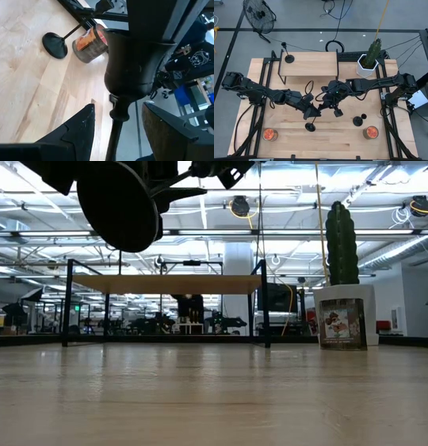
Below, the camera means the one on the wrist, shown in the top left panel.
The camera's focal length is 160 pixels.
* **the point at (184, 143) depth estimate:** 2.4 inches
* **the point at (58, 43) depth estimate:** 14.6 inches
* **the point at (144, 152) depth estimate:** 93.1 inches
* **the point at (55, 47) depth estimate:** 14.3 inches
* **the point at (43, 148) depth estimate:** 1.4 inches
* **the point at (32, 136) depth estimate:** 9.7 inches
